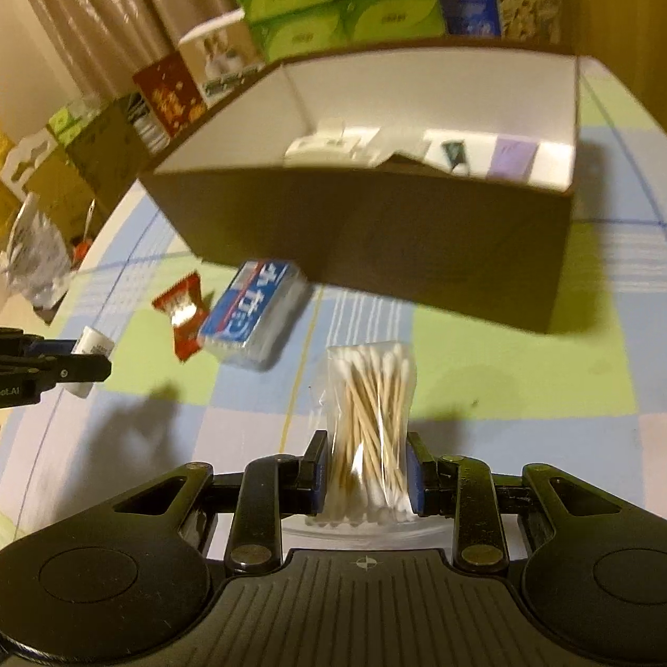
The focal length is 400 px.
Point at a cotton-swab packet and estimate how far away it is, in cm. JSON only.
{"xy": [371, 399], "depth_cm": 13.4}
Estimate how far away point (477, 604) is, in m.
0.04
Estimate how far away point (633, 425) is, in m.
0.19
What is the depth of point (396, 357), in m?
0.14
